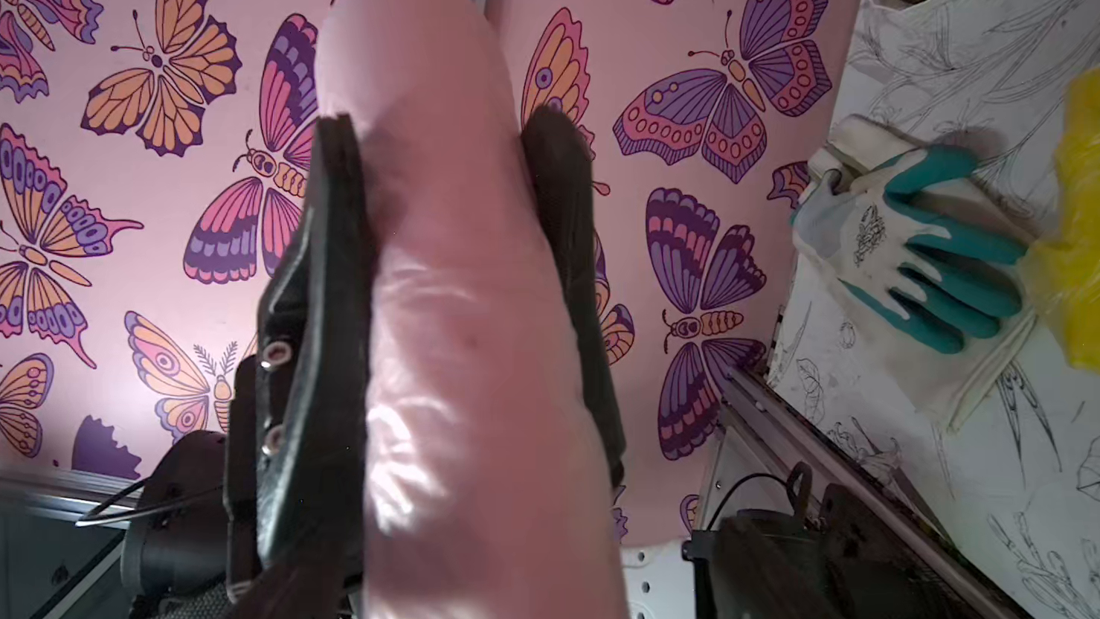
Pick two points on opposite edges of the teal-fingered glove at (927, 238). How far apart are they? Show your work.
Physical span ~ 14.5 cm
Endpoints: (862, 176), (1009, 316)
Span in pixels = sqrt((1009 - 862)**2 + (316 - 176)**2) = 203 px
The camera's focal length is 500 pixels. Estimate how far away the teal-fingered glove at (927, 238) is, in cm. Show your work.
Distance = focal length * physical span / span in pixels = 500 * 14.5 / 203 = 35.7 cm
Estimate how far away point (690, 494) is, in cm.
66.4
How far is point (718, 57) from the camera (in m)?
0.570
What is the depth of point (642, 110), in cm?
57.8
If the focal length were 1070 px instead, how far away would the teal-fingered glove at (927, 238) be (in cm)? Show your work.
Distance = focal length * physical span / span in pixels = 1070 * 14.5 / 203 = 76.4 cm
